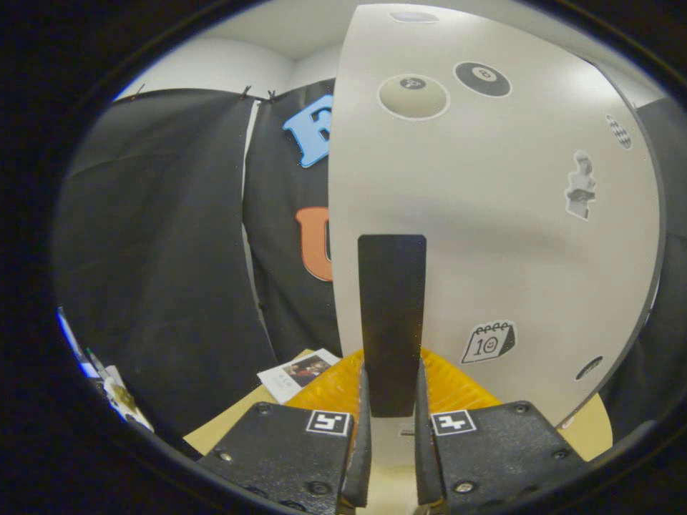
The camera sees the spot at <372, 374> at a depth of 10.4 cm.
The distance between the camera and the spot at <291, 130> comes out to 91.8 cm.
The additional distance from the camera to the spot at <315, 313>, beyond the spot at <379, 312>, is 85.9 cm.
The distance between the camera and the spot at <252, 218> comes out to 104.2 cm.
